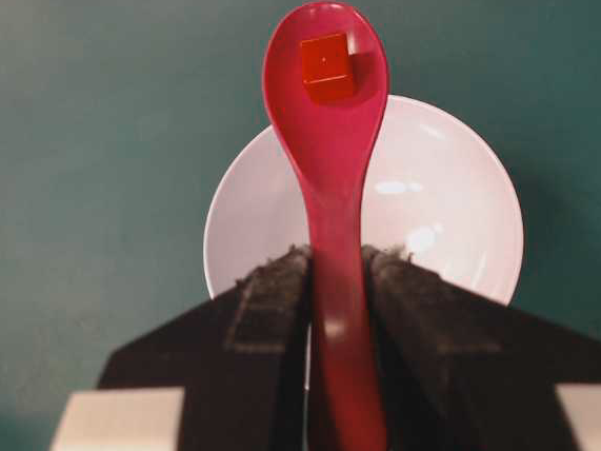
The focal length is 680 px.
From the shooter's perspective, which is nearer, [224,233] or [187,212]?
[224,233]

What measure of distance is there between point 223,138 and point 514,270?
207 mm

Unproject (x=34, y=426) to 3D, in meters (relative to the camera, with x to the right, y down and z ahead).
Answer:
(-0.154, 0.116, 0.393)

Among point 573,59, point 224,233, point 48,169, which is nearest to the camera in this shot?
point 224,233

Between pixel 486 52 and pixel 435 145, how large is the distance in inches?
3.87

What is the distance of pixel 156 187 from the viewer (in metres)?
0.43

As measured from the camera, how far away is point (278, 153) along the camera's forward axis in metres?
0.36

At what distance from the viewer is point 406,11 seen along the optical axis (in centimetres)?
43.6

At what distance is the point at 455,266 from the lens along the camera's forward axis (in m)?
0.35

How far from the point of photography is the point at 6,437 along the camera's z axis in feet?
1.29

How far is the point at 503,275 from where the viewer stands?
309mm

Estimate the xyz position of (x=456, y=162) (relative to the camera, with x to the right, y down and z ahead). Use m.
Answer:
(0.079, -0.032, 0.347)

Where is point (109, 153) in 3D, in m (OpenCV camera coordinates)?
(-0.125, -0.047, 0.447)

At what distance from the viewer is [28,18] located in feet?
1.65

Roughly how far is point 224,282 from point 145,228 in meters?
0.10

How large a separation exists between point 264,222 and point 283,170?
0.099 ft

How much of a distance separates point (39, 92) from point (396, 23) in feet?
0.82

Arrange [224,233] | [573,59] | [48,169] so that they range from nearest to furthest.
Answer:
[224,233], [573,59], [48,169]

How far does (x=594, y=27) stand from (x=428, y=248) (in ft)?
0.56

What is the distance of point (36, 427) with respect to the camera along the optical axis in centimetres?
39.3

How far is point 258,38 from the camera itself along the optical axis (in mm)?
453

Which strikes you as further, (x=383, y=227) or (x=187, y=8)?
(x=187, y=8)

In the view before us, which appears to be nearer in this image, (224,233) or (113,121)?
(224,233)
